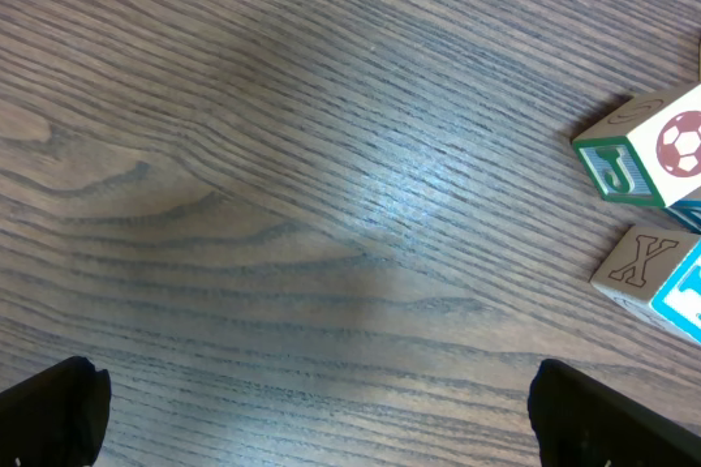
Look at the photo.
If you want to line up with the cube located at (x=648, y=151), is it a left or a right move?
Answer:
right
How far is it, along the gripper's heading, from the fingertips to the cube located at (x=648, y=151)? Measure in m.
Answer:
0.064
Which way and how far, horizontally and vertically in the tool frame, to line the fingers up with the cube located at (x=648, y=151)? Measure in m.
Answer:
0.113 to the right, 0.036 up
